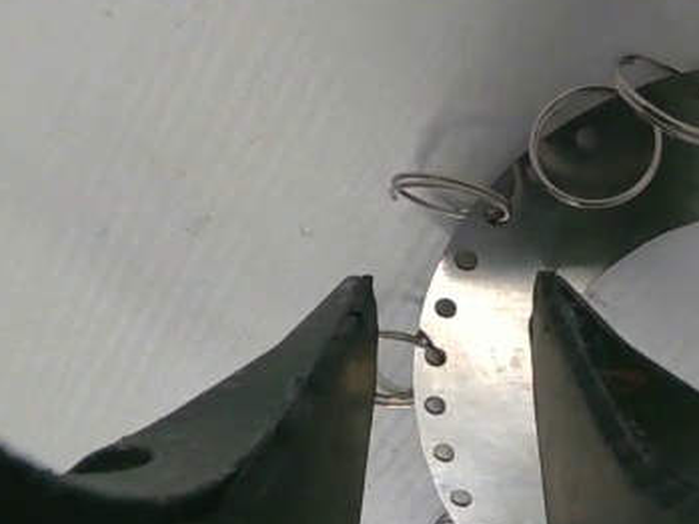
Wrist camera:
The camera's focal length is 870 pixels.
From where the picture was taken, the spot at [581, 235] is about 16.2 cm away.
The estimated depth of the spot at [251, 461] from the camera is 7.5 cm.
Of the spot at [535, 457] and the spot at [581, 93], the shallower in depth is the spot at [581, 93].
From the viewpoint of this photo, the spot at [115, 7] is 17.9 cm away.
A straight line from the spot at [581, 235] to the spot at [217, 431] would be 9.8 cm long.
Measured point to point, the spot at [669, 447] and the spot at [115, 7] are 14.6 cm apart.
